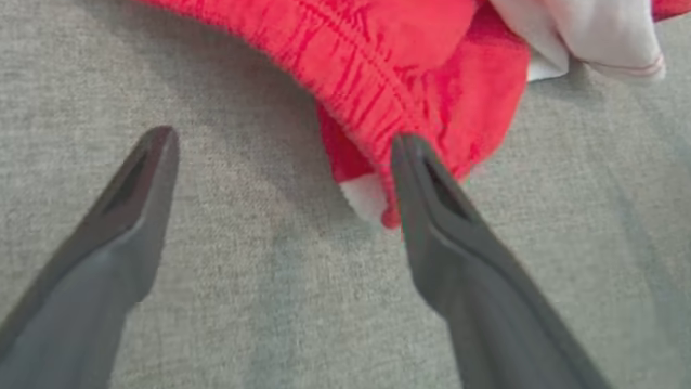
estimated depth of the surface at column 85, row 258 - 7.2 cm
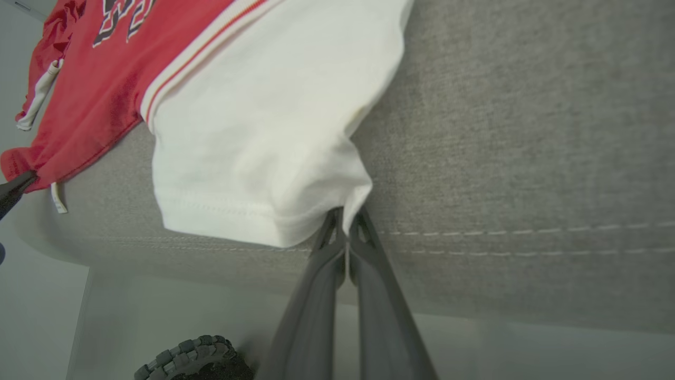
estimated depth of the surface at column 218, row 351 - 41.4 cm
